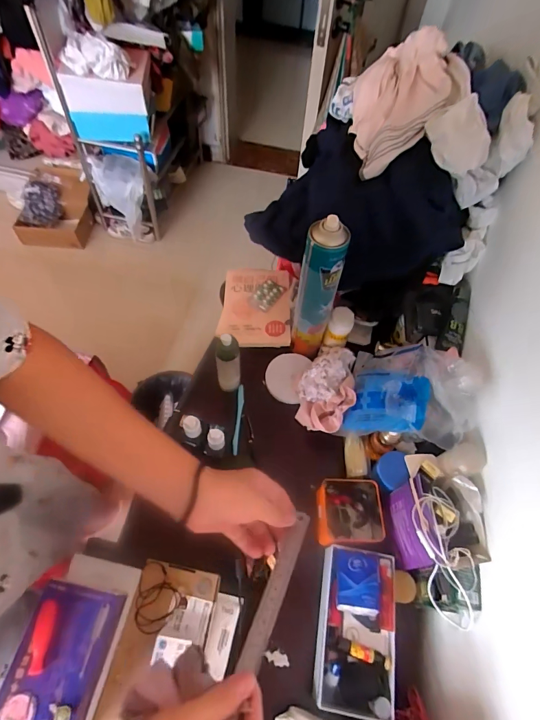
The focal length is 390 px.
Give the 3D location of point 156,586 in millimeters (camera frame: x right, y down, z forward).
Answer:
(-157, 314, 540)

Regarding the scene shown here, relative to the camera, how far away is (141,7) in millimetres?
1512

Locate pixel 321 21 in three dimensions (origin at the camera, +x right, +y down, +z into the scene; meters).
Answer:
(0.153, -1.001, 1.151)

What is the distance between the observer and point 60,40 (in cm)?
141.7

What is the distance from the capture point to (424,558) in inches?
20.82

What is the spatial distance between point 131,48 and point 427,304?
1.657 metres

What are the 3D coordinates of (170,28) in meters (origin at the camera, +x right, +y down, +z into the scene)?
(-0.402, -1.332, 1.563)

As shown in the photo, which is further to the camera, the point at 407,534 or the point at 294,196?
the point at 294,196

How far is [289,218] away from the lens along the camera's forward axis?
0.798m

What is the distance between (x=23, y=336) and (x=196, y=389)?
1.531ft

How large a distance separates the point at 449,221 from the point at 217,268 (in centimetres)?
177.8

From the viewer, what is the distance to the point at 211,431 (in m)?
0.567

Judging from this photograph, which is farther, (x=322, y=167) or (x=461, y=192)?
(x=322, y=167)

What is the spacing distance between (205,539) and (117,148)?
65.06 inches

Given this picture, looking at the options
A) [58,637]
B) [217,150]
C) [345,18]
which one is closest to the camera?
[58,637]

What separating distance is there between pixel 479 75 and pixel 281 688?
1004 millimetres

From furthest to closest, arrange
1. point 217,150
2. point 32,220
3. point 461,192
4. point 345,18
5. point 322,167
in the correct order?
point 217,150 > point 32,220 > point 345,18 > point 322,167 > point 461,192

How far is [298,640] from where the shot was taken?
22.57 inches

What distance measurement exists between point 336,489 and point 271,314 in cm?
37.8

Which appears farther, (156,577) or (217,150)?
(217,150)

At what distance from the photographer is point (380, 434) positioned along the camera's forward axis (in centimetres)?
64.7

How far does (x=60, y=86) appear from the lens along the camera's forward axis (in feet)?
4.767

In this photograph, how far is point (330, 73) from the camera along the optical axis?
122.6 cm
